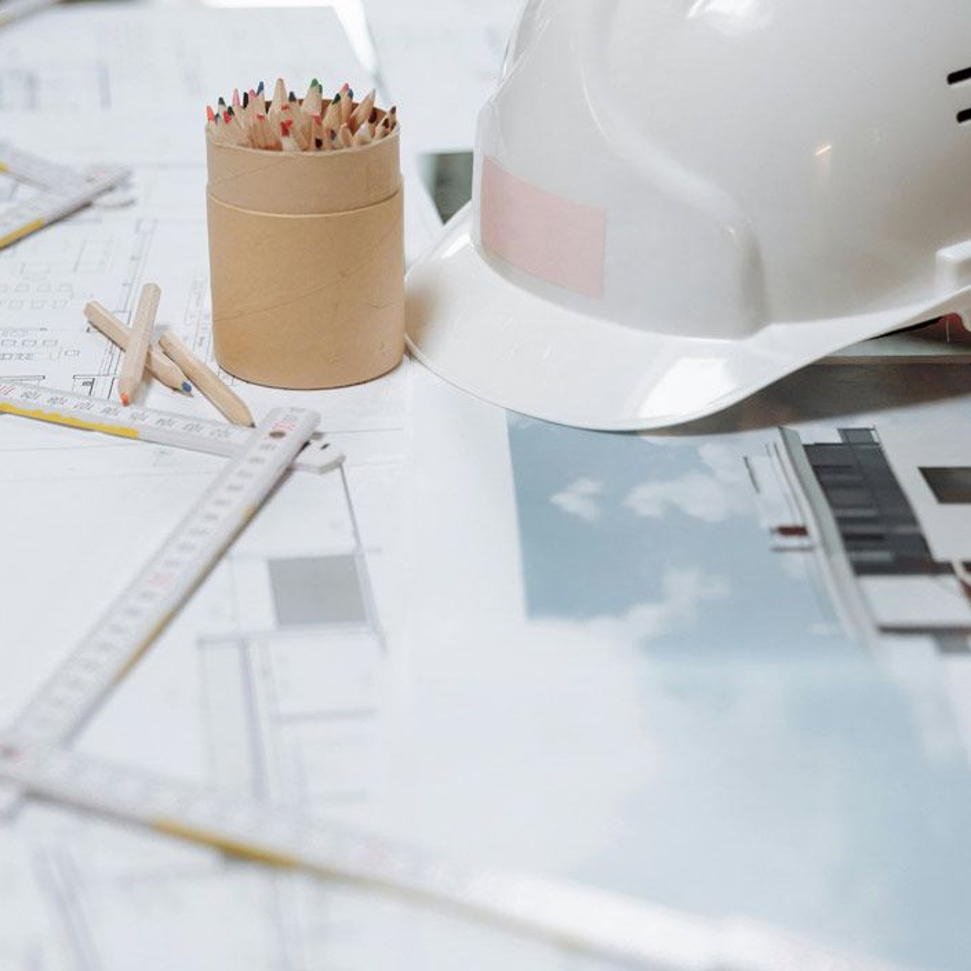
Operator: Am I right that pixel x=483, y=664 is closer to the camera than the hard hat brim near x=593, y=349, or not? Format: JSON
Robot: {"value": true}
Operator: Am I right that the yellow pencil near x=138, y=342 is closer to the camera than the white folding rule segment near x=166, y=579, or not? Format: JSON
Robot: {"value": false}
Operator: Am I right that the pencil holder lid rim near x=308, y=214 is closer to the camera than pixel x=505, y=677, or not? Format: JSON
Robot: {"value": false}
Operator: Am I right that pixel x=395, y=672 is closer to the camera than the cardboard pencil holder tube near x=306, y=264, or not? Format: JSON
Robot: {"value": true}
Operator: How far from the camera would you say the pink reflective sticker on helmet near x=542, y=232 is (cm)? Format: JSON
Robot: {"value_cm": 85.2}
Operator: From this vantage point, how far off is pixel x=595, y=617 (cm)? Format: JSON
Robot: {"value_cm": 73.8}
